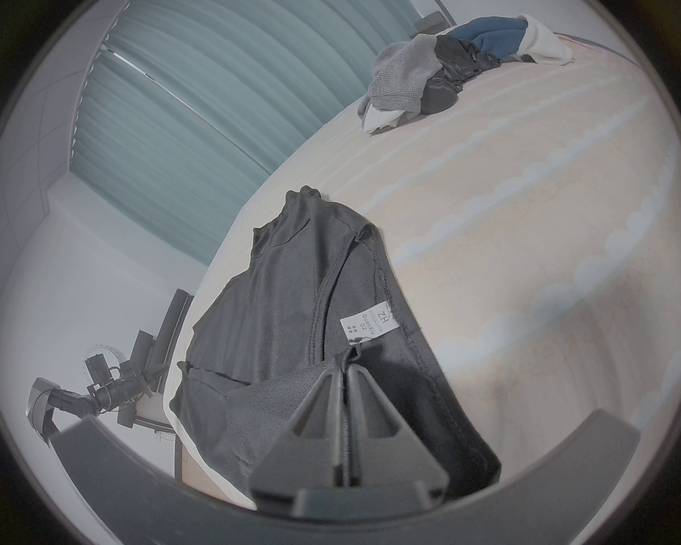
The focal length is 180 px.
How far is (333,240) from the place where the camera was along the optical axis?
18.0 centimetres

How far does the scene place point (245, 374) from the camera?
0.17 m

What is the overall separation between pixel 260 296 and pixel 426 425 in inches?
8.47

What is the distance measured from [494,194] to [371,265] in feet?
0.34

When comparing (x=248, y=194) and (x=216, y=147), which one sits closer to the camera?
(x=216, y=147)

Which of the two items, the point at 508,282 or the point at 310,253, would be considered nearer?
the point at 508,282

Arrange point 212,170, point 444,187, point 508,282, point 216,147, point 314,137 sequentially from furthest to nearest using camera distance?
point 212,170, point 216,147, point 314,137, point 444,187, point 508,282

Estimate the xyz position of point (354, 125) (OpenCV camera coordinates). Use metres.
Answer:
(0.039, -0.402, 0.419)

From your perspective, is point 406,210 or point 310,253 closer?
point 406,210

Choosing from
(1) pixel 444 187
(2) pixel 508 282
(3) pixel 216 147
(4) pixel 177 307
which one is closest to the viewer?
(2) pixel 508 282

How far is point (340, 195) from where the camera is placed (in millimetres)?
238

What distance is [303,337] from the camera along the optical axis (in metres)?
0.15

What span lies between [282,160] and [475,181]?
1.57 m

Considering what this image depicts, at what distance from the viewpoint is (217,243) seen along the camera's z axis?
191.6 centimetres

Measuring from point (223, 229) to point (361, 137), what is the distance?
197.4cm

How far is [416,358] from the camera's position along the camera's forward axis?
3.37 inches

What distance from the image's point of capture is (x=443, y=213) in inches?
4.73

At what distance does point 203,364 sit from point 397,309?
351mm

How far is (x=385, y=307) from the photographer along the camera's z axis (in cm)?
11.1

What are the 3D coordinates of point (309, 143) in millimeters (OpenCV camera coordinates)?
(-150, -624, 773)

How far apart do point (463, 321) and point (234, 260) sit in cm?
54.4

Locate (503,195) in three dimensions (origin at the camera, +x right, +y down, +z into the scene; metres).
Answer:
(0.110, -0.052, 0.092)

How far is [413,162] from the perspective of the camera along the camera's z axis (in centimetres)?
17.3
